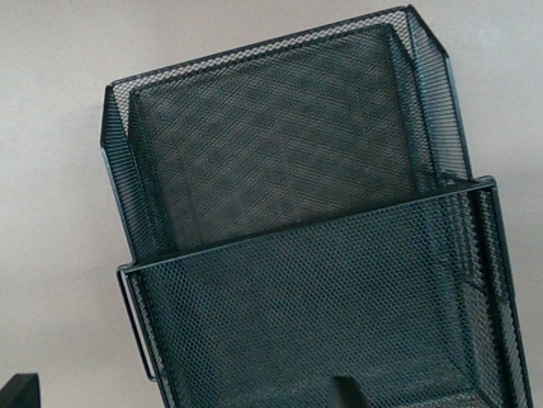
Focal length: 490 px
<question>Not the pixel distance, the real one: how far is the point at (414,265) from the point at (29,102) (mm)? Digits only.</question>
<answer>398</answer>
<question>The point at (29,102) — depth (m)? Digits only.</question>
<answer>0.448</answer>
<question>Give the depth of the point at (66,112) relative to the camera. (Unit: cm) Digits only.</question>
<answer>45.1</answer>
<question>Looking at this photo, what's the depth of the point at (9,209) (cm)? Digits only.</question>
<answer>46.0</answer>
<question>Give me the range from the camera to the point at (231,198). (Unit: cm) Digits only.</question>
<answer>46.9</answer>
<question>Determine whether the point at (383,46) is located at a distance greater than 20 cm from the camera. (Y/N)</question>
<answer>Y</answer>
